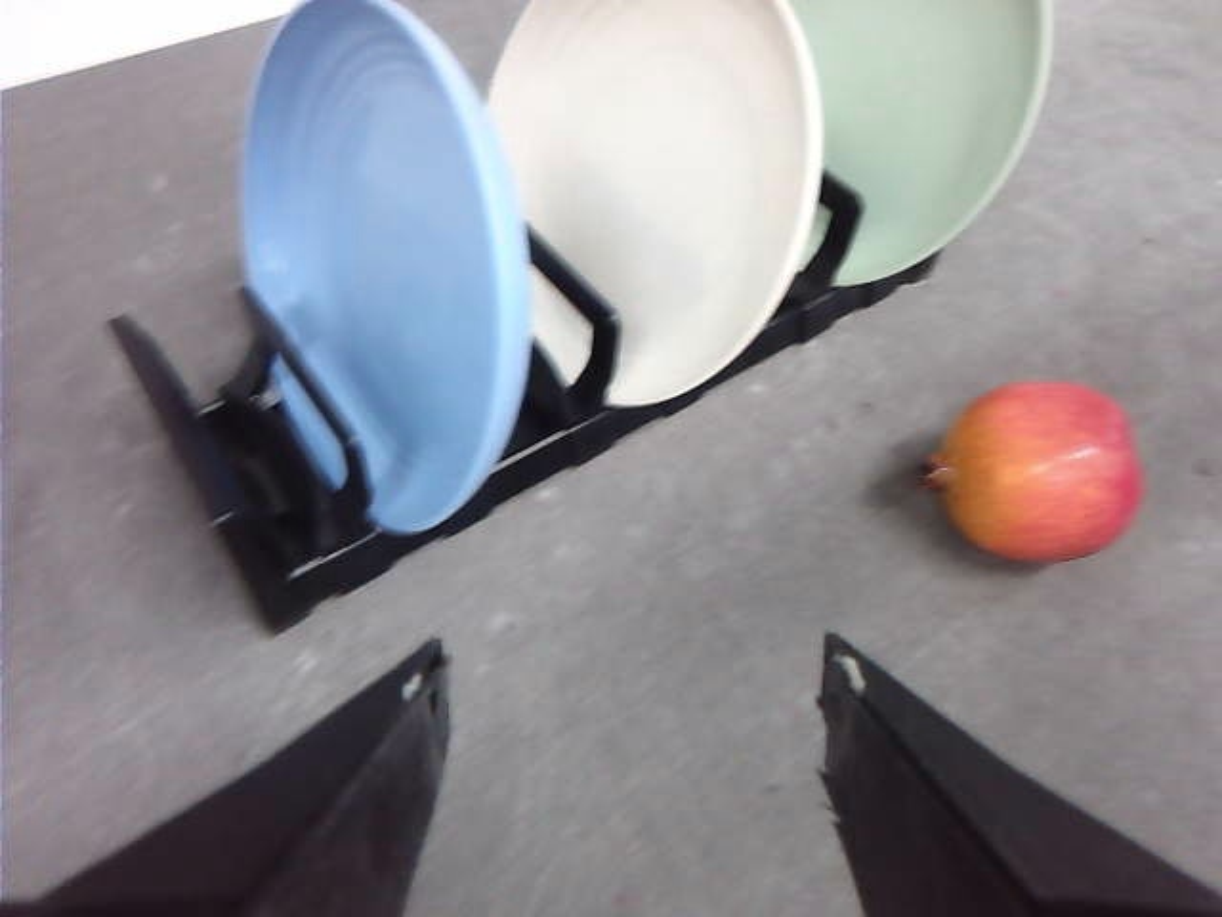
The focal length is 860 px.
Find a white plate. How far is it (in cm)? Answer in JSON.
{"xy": [659, 123], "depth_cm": 40.7}
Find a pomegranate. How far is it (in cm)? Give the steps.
Pixel: (1037, 469)
Edges: (1032, 383), (1032, 560)
Size in the image = 560 - 383 = 177 px
Physical size ≈ 7.6 cm
Depth = focal length * physical size / size in the image = 860 * 7.6 / 177 = 36.9 cm
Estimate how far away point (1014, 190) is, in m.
0.590
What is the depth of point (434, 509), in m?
0.339
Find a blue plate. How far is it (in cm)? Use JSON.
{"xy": [384, 230], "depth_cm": 36.2}
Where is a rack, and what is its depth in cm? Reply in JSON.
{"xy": [302, 543], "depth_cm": 36.0}
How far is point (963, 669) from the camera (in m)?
0.369
